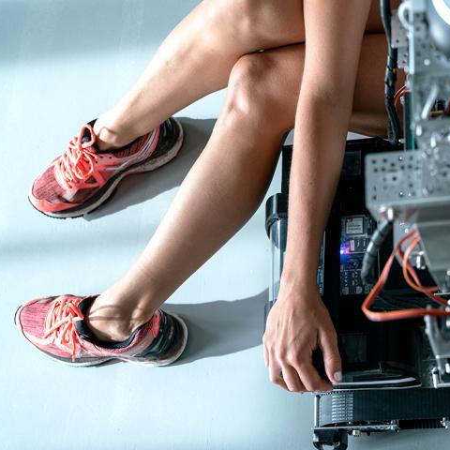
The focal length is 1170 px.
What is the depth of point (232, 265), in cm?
192.9
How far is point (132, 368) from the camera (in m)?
1.883
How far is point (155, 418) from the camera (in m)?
1.841
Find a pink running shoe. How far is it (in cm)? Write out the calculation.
Pixel: (81, 343)
Edge pixels: (15, 321), (184, 347)
Apparent span = √((184 - 15)² + (347 - 321)²) = 171 px
True span ≈ 26.6 cm
Depth = focal length · true span / apparent span = 1170 · 26.6 / 171 = 182.0 cm
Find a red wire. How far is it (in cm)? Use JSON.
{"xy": [407, 310], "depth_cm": 140.3}
